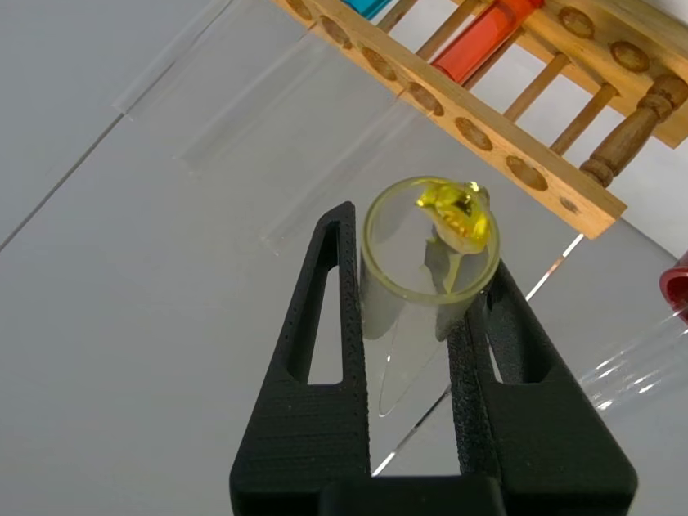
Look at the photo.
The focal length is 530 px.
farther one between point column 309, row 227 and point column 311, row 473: point column 309, row 227
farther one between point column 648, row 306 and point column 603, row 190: point column 648, row 306
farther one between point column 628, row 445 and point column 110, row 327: point column 110, row 327
